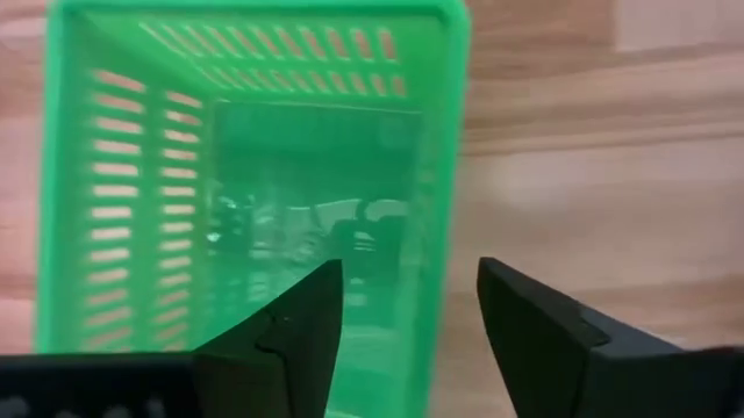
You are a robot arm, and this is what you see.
The distance separating the green basket at (254, 116) from the fingertips is 9.3 cm.
